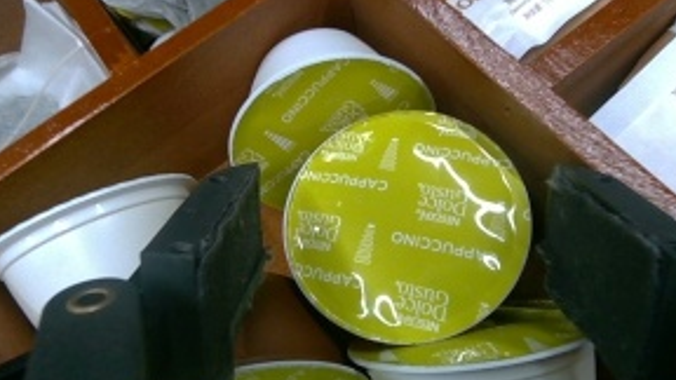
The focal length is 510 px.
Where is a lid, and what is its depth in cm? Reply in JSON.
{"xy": [409, 214], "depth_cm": 10.8}
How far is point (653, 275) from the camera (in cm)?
6.2
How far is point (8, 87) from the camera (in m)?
0.147
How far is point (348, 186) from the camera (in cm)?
11.3
